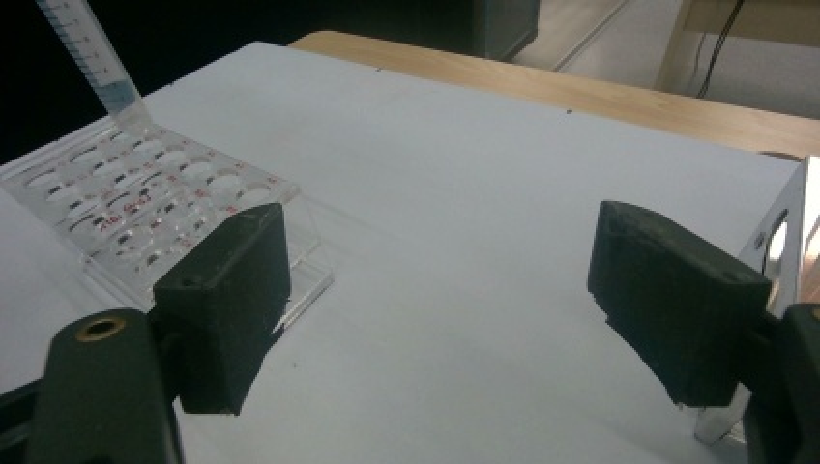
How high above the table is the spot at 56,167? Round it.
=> 7 cm.
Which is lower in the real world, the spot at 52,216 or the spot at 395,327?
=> The spot at 395,327.
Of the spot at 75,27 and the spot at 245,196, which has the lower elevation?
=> The spot at 245,196.
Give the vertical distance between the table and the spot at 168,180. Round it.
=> 7 cm.
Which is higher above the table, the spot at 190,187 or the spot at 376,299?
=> The spot at 190,187.
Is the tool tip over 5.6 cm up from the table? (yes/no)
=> Yes.
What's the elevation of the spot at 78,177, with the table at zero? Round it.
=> 7 cm.
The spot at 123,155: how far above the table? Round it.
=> 7 cm.
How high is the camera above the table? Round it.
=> 19 cm.
